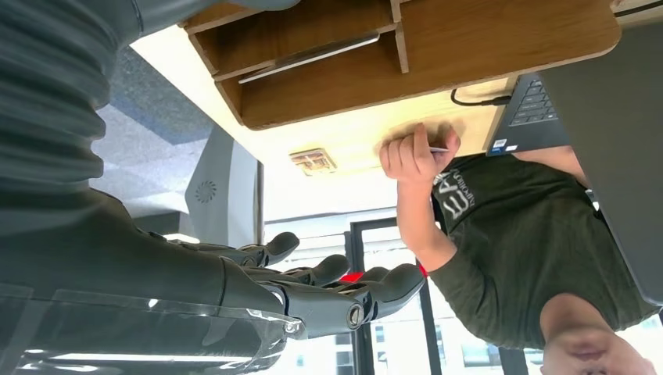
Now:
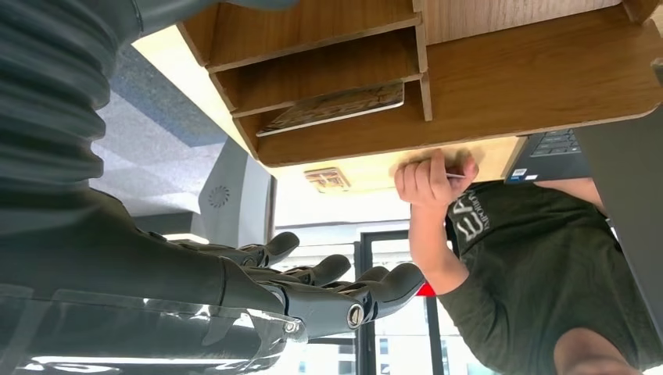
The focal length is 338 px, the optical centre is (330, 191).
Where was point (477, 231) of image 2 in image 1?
[463, 208]
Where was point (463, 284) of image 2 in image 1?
[452, 260]
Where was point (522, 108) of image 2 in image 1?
[492, 55]
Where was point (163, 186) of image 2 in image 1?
[148, 187]
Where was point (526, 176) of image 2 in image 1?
[506, 146]
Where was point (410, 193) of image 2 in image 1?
[395, 169]
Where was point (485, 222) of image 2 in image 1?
[471, 199]
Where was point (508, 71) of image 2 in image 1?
[478, 22]
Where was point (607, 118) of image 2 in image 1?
[570, 58]
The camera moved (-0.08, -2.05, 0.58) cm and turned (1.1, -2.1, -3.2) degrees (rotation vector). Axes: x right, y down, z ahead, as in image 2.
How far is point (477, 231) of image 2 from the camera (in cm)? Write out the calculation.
Match in image 1: (463, 208)
Lens distortion: small
With the camera's turn undone = (463, 208) rotated by (-1.1, 2.1, 3.2) degrees = (476, 223)
Shift in y = 223 - 231 = -8 px, too small to triangulate
Estimated depth: about 87.2 cm
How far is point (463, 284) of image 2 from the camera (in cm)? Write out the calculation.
Match in image 1: (452, 260)
Lens distortion: small
With the camera's turn undone = (452, 260) rotated by (-1.1, 2.1, 3.2) degrees = (462, 275)
Shift in y = 275 - 284 = -9 px, too small to triangulate
Estimated depth: about 75.5 cm
